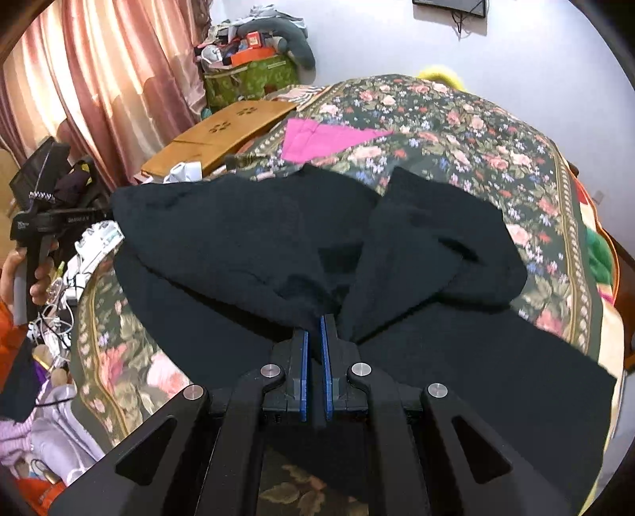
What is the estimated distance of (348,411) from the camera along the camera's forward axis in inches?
2.47

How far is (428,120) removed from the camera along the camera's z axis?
0.510 m

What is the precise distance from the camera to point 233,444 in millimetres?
46

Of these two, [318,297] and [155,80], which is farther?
[155,80]

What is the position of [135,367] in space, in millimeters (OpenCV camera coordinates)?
(-110, 65, 114)

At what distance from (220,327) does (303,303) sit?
0.170 ft

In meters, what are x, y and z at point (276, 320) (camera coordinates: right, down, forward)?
(-0.018, 0.031, 0.128)

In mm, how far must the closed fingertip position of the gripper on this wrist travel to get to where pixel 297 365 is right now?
48

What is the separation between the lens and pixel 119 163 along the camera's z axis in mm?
1098

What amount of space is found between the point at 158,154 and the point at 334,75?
51.50 inches

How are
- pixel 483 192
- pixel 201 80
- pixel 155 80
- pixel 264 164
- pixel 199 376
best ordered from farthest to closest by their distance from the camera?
pixel 201 80 > pixel 155 80 > pixel 264 164 > pixel 483 192 > pixel 199 376

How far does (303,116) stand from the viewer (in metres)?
0.552

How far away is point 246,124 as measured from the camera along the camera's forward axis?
66.6 centimetres

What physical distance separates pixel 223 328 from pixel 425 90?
2.599 feet

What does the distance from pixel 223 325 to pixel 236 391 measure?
0.075m

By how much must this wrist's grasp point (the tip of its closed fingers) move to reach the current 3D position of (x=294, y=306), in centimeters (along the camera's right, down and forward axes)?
(-1.0, -1.3, 0.3)

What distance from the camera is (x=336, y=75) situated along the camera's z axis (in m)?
1.300

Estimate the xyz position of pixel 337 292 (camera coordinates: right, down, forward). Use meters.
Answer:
(0.016, 0.018, 0.147)

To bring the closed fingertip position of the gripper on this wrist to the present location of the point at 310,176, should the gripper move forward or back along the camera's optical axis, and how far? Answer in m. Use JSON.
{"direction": "forward", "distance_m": 0.151}

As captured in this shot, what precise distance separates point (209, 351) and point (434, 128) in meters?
0.664

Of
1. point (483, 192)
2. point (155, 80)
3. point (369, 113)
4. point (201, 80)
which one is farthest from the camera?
point (201, 80)

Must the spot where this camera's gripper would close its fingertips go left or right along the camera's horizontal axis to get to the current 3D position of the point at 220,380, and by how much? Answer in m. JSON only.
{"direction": "left", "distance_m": 0.049}

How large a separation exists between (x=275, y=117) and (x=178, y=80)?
4.100 feet

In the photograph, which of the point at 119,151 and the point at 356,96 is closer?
the point at 356,96

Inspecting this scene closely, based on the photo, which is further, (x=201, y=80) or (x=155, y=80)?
(x=201, y=80)

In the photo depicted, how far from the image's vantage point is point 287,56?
1.213 meters

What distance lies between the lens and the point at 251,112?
72.8 centimetres
